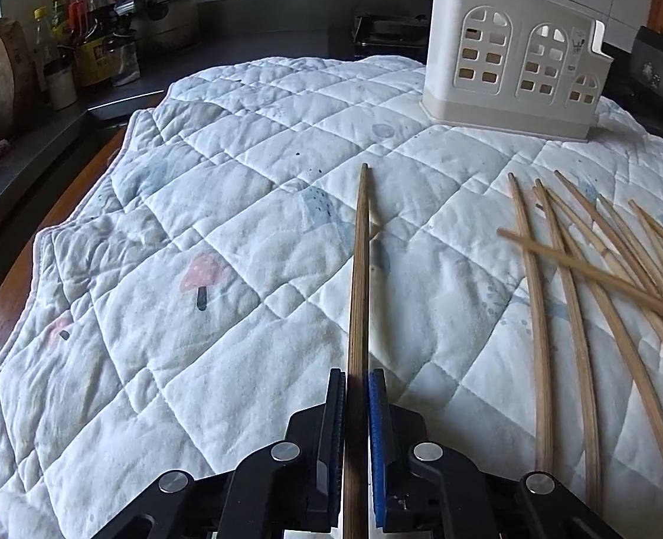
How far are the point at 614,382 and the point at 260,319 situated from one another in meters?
0.17

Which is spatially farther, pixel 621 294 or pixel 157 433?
pixel 621 294

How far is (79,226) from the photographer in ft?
0.68

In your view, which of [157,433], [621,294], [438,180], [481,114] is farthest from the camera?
[481,114]

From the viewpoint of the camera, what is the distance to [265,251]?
0.625 ft

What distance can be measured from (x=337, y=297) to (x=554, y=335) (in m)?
0.10

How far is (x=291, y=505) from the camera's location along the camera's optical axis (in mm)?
63

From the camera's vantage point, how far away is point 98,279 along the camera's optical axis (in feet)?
0.59

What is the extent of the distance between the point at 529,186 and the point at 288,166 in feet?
0.58

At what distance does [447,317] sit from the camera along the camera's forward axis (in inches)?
6.17

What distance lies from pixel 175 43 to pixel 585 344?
3.213ft

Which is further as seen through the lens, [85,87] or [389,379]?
[85,87]

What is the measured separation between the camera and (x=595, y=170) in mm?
268

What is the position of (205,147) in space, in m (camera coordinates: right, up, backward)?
(-0.106, 0.102, -0.282)

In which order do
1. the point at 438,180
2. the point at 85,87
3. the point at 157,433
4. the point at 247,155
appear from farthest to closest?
the point at 85,87
the point at 247,155
the point at 438,180
the point at 157,433

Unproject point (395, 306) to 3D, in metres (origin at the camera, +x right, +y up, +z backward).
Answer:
(0.029, -0.016, -0.162)

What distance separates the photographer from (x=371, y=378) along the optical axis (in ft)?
0.38

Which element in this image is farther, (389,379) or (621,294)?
(621,294)

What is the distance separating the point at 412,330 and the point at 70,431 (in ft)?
0.53

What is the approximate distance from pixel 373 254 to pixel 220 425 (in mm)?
110

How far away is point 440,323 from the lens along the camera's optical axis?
155 millimetres

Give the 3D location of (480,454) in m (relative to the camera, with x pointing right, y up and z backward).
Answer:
(0.054, -0.067, -0.112)

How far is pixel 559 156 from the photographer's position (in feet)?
0.92
